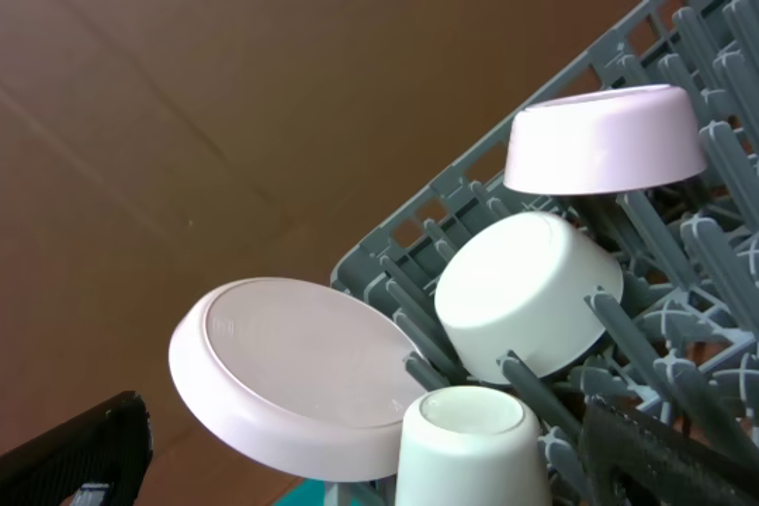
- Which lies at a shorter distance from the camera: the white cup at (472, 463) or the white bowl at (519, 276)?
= white cup
